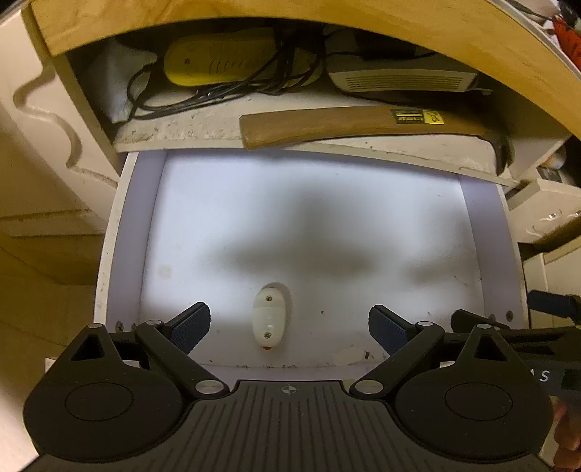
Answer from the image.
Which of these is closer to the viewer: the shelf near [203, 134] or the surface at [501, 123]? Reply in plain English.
Should be the shelf near [203, 134].
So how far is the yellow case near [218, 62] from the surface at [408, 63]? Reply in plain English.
It comes to 17.9 cm.
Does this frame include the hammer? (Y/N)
Y
